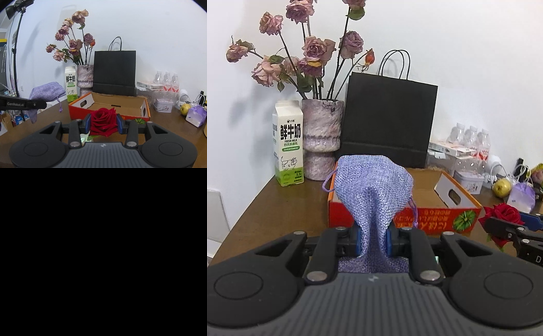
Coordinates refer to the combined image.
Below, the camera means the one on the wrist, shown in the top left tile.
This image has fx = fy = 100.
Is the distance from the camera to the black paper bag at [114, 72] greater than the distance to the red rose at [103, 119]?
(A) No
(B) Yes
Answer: (B) Yes
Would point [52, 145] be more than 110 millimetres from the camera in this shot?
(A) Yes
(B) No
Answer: (B) No
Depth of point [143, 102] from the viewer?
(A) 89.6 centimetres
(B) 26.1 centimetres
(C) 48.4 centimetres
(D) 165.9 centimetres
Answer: (C) 48.4 centimetres
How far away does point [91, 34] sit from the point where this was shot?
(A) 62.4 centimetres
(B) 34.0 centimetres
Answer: (A) 62.4 centimetres
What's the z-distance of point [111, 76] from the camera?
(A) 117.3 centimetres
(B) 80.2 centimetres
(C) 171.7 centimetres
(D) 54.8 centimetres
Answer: (D) 54.8 centimetres
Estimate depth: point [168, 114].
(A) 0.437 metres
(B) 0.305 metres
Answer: (A) 0.437 metres
